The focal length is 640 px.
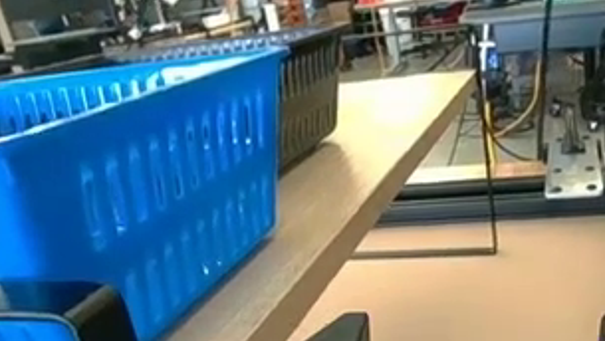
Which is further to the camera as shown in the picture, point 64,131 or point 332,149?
point 332,149

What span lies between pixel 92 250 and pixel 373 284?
1.224 feet

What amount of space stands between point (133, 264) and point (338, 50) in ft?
0.633

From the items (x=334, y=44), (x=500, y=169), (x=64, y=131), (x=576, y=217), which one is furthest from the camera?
(x=500, y=169)

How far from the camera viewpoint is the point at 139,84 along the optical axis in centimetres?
25.1

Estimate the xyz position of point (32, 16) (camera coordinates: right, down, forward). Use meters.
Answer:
(-1.369, -0.787, 3.751)

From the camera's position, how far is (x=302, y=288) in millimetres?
181

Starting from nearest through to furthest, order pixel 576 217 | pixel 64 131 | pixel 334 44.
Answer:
pixel 64 131 < pixel 334 44 < pixel 576 217

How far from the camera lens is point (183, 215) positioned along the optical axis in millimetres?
165

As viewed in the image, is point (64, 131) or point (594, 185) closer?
point (64, 131)

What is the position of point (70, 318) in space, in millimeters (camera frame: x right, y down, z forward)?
(-36, 24, 109)

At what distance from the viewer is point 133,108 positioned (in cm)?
14.5

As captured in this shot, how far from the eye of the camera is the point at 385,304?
458 millimetres

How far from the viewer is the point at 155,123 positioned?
0.501ft

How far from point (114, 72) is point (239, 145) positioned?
0.285ft

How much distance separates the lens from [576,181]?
1.784 ft

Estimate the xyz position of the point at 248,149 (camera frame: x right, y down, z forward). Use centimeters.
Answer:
(-1.4, -0.6, 19.4)

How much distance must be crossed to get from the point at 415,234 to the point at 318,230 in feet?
1.191

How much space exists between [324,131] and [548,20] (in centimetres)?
68.9

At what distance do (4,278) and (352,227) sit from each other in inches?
4.61

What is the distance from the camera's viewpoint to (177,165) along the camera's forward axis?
0.162 meters

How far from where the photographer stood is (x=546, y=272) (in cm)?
44.2

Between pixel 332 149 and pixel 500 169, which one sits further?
pixel 500 169
